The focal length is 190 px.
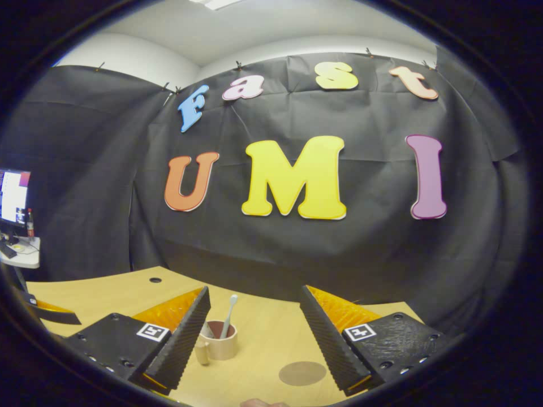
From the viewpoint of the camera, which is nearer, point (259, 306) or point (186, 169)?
point (259, 306)

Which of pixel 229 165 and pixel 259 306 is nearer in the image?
pixel 259 306

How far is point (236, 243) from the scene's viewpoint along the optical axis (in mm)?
633

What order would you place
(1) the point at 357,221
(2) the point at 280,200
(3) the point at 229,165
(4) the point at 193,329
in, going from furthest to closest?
(3) the point at 229,165 > (2) the point at 280,200 > (1) the point at 357,221 > (4) the point at 193,329

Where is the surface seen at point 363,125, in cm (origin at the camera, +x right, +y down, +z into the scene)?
(34.5, -32.6, 54.2)

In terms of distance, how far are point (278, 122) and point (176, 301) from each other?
0.716 meters

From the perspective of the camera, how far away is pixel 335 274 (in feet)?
1.658

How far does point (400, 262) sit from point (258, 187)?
56.3 centimetres

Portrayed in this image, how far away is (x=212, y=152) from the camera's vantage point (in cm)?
74.9

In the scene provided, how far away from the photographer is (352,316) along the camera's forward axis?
85 mm

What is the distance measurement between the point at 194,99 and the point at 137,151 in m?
0.527

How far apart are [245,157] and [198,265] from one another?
0.542m

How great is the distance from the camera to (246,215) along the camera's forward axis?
63.9 cm

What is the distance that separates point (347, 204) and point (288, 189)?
0.655ft

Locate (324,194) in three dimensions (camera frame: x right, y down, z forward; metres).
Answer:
(0.169, -0.032, 0.558)

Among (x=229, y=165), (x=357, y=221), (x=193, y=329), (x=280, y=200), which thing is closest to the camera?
(x=193, y=329)

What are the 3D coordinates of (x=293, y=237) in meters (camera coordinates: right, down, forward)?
(0.073, 0.124, 0.568)

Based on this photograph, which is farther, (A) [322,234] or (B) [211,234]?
(B) [211,234]

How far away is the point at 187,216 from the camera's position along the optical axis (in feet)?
2.428

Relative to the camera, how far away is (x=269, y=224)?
1.978 feet

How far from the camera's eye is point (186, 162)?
2.603 ft

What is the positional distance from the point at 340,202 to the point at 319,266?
238mm

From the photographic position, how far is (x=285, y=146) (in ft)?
2.066
